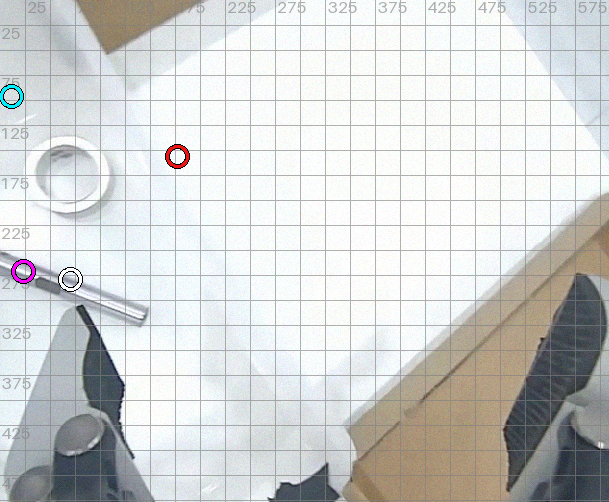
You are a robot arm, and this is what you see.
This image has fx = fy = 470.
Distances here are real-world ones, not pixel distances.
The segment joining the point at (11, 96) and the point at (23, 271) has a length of one hundred five millimetres.
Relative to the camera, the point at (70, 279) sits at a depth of three hundred seven millimetres.
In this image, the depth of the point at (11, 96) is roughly two hundred ninety-one millimetres.
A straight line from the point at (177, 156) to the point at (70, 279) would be one hundred three millimetres long.
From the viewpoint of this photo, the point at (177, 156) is three hundred thirty millimetres away.
